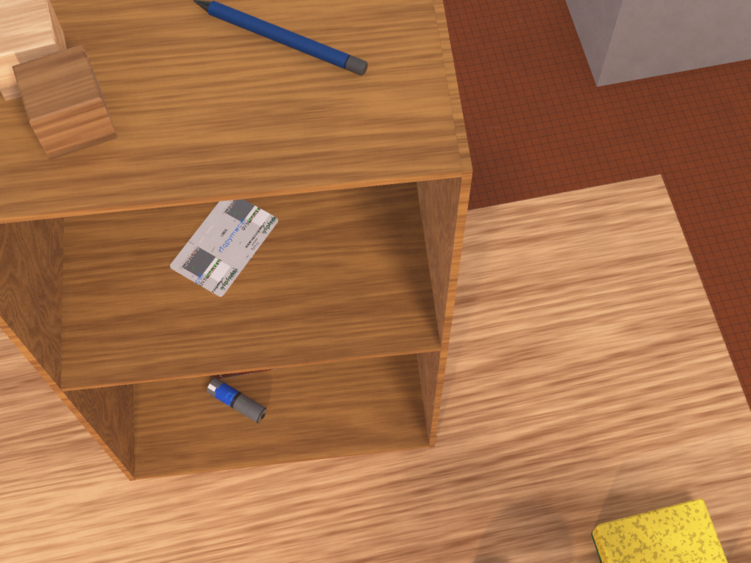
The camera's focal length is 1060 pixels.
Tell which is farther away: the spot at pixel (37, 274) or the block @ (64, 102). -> The spot at pixel (37, 274)
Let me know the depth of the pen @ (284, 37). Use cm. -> 63.6 centimeters
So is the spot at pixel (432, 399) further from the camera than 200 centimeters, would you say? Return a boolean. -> False
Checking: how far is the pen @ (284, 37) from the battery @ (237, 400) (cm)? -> 54.1 centimeters
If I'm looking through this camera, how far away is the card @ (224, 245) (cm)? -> 88.9 centimeters
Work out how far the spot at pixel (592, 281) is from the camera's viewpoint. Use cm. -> 117.7 centimeters
